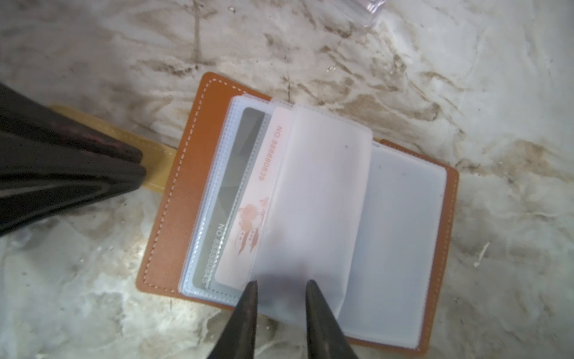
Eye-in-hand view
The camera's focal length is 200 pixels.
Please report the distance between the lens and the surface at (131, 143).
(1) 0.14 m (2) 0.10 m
2

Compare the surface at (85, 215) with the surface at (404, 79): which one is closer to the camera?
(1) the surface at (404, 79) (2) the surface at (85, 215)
2

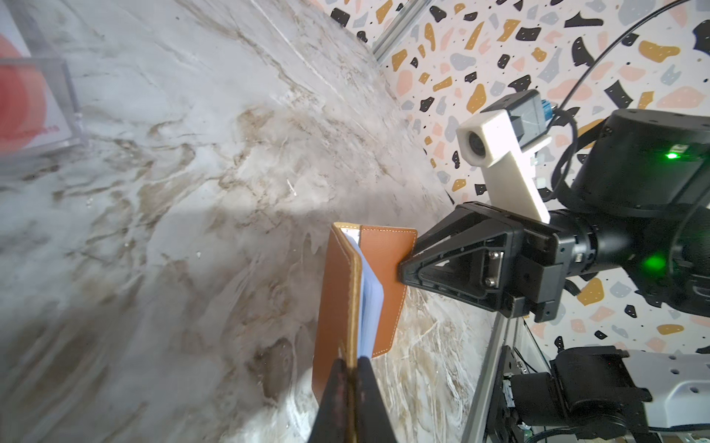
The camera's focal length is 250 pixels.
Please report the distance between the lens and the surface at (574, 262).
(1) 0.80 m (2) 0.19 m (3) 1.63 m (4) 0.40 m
2

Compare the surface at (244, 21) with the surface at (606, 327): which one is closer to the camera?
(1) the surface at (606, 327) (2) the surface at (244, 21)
2

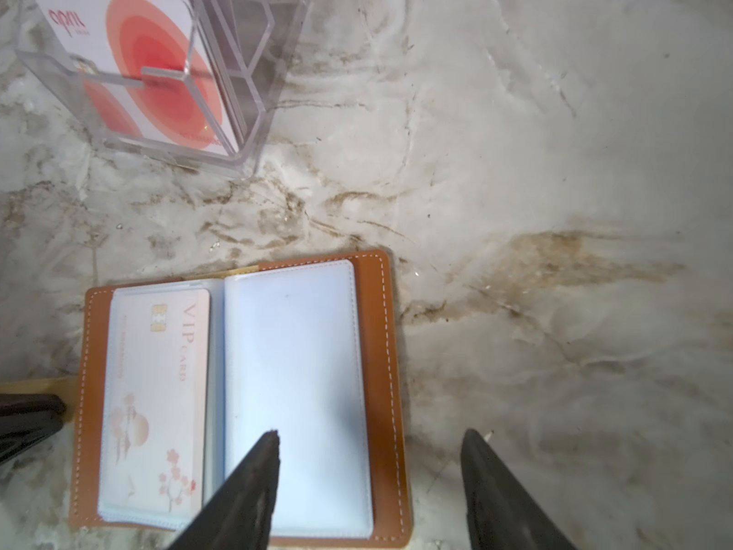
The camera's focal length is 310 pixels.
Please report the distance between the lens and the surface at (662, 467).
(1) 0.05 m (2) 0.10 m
2

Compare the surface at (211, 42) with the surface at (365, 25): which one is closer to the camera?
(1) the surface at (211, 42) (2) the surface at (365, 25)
1

